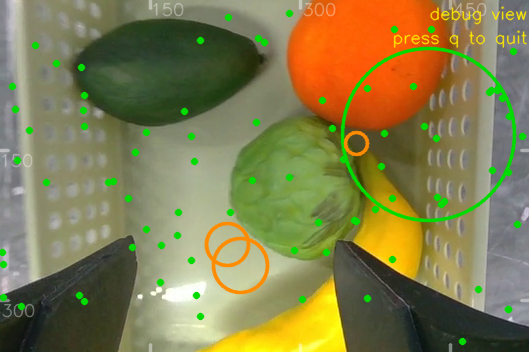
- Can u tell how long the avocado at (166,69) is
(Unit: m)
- 0.099 metres.
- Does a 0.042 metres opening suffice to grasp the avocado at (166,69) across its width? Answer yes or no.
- No.
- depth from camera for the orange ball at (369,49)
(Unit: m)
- 0.181 metres.
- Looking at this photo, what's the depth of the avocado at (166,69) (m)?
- 0.214 metres.
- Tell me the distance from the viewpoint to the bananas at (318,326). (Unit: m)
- 0.205 metres.
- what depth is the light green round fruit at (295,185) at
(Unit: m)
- 0.194 metres.
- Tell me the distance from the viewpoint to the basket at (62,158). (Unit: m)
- 0.223 metres.
